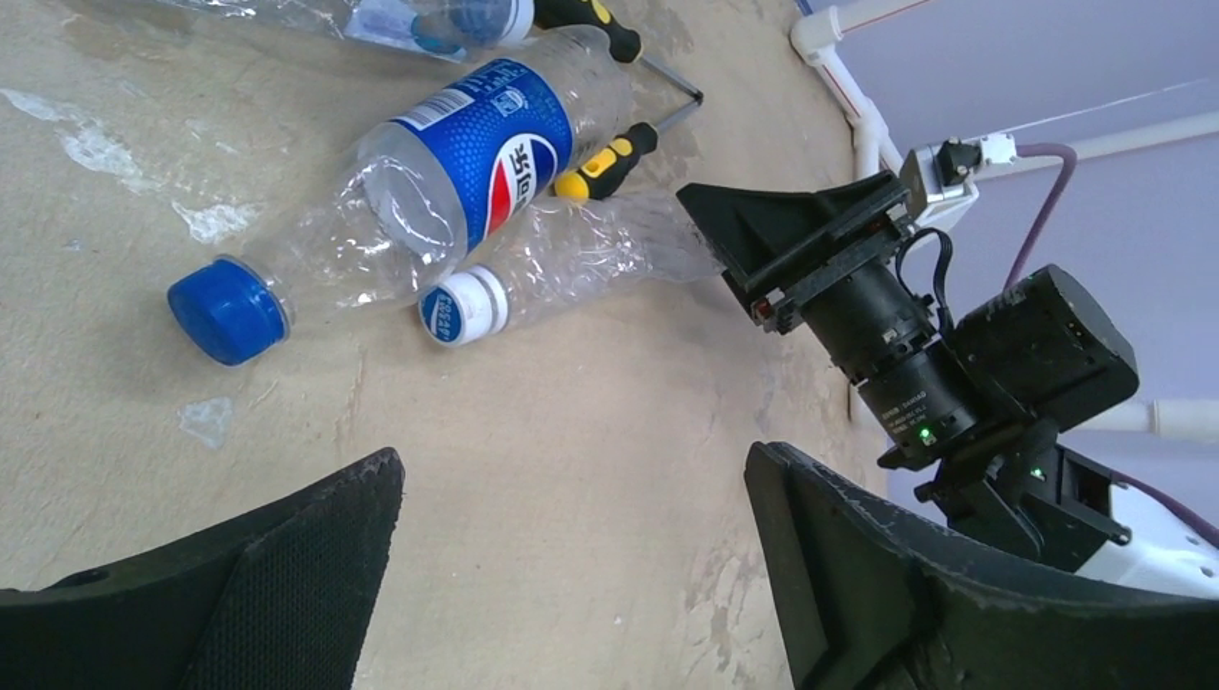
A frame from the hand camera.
Would making a life-size cutout of the blue cap @ (222, 301) as large as the bottle @ (450, 166) really is require scaling it down?
=> No
If the image were flipped so that up becomes down, which side of the blue cap @ (222, 301) would the bottle @ (450, 166) be on, right or left?
=> Right
Reading the objects left to right like words in a sentence, does the bottle @ (450, 166) come before or after the blue cap @ (222, 301)?
=> After
Claim one: the blue cap @ (222, 301) is longer than the bottle @ (450, 166). Claim two: the blue cap @ (222, 301) is shorter than the bottle @ (450, 166). Which one can be accepted, claim two or claim one?
=> Claim two
